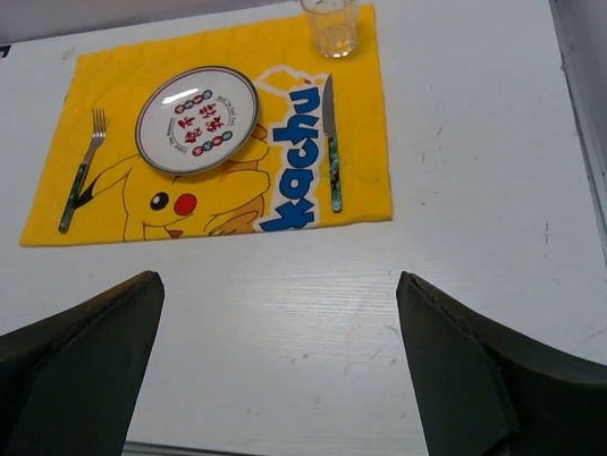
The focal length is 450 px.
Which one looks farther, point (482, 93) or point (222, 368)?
point (482, 93)

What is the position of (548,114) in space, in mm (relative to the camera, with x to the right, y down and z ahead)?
(315, -147, 572)

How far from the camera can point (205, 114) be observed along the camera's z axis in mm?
691

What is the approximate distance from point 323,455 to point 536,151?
1.440 ft

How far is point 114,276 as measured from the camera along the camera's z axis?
0.61 metres

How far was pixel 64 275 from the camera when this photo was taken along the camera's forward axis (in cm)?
63.1

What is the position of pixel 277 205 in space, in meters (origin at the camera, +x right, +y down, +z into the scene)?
(-0.035, -0.030, 0.599)

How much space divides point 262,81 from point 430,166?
0.30 meters

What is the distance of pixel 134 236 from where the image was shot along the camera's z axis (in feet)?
2.06

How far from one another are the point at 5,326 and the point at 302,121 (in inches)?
20.25

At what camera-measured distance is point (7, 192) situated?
28.45 inches

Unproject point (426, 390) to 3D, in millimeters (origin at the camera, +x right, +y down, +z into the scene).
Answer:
(33, 44, 118)

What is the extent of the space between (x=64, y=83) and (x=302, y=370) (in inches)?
26.86

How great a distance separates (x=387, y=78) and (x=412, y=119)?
8.3cm

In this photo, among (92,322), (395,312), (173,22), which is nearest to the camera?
(92,322)

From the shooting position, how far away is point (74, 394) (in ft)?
0.30

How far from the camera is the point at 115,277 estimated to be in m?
0.61

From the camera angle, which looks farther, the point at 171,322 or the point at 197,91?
the point at 197,91

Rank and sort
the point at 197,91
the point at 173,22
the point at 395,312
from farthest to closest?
the point at 173,22 > the point at 197,91 > the point at 395,312

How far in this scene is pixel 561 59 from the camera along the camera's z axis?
1.977 feet

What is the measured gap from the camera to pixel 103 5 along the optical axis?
2.655 ft

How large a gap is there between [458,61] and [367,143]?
18.4 centimetres

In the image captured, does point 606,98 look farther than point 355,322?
Yes
